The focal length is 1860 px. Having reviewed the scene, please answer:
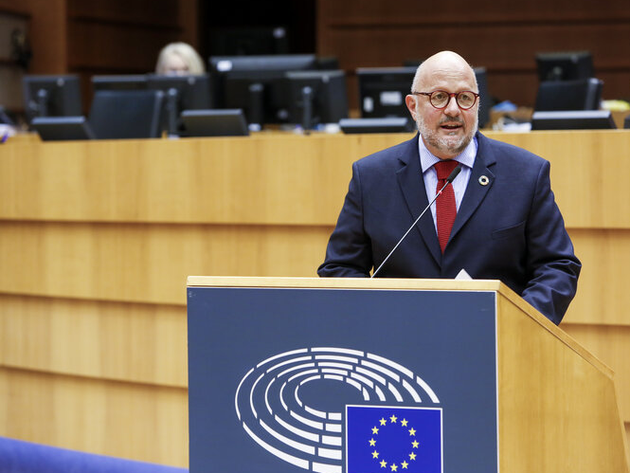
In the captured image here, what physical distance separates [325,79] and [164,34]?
954 centimetres

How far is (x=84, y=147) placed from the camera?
22.2 feet

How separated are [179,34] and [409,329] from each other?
55.3ft

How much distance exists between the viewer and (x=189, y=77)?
10.3 metres

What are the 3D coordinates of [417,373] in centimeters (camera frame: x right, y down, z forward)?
(17, 22, 301)

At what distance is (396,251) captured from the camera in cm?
405

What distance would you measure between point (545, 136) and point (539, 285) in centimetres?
184

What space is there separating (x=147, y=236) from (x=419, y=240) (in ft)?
8.79

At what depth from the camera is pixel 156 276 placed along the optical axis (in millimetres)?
6503

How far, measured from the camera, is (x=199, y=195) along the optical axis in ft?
20.9

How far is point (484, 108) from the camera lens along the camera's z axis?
9.25 metres

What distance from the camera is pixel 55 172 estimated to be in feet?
22.6

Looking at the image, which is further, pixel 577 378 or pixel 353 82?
pixel 353 82

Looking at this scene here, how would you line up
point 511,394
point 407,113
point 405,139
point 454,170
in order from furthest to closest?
point 407,113 → point 405,139 → point 454,170 → point 511,394

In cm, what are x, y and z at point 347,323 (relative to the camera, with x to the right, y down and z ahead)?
(5, 14, 307)

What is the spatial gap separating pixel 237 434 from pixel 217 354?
0.14m

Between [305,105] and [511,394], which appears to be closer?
[511,394]

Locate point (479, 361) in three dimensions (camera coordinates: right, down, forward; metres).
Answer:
(0.26, 0.20, 2.95)

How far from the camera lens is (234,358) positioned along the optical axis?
3.18 m

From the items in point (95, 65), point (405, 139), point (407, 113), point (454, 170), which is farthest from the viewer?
point (95, 65)

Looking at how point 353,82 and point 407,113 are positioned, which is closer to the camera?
point 407,113

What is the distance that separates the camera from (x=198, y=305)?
3.23m

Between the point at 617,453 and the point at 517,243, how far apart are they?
0.71 m
